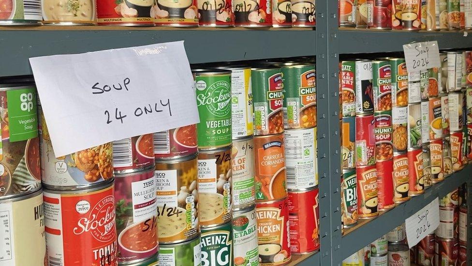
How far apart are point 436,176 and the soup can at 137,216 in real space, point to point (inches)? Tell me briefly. Roughly 35.7 inches.
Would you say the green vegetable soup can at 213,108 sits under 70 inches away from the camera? yes
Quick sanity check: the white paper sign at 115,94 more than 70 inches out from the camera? no
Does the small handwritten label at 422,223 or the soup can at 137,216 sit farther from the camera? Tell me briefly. The small handwritten label.
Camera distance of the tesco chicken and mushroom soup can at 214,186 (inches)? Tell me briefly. Somewhere near 47.0 inches.
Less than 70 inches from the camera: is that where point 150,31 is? yes
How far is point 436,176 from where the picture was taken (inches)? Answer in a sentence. Point 436,176 sits about 70.8 inches away.
